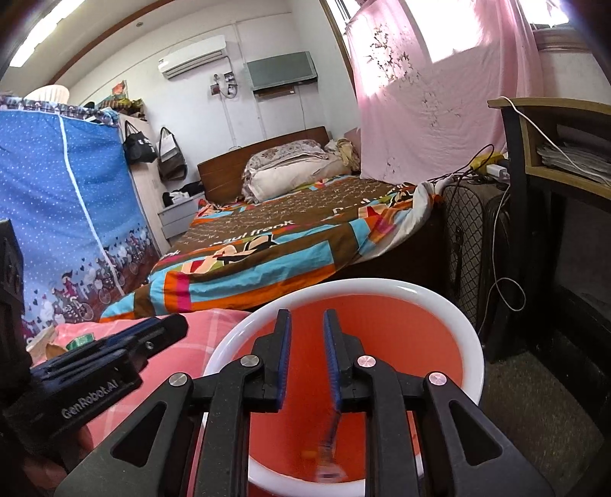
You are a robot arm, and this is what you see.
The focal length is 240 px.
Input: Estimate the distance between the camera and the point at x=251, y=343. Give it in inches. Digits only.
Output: 10.7
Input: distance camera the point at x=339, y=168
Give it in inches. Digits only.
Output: 75.6
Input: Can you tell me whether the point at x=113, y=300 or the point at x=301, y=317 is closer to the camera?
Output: point at x=301, y=317
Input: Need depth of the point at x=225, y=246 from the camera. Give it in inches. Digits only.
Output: 35.7
